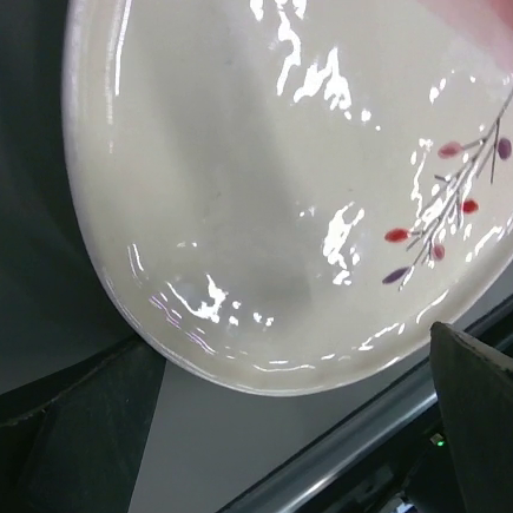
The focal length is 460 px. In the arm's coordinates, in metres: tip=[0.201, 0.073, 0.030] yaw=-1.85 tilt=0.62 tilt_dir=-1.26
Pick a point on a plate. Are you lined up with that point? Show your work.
Plate: at (313, 172)
Going straight down, the gripper lands at: (273, 314)
Error right in the image ≈ 0.014 m
Error up in the image ≈ 0.048 m
Image right, in the arm's axes = (cos(yaw), sin(yaw)) = (cos(-1.85), sin(-1.85)) = (-0.276, -0.961)
Image up, in the arm's axes = (-sin(yaw), cos(yaw)) = (0.961, -0.276)
Move = error right × image right + error up × image up = 0.014 × (-0.276, -0.961) + 0.048 × (0.961, -0.276) = (0.042, -0.027) m
Target = tip + move = (0.201, 0.073) + (0.042, -0.027) = (0.243, 0.046) m
Distance to move = √(0.042² + (-0.027)²) = 0.050 m
Lined up (within 0.02 m)? 0.050 ≥ 0.02, so no
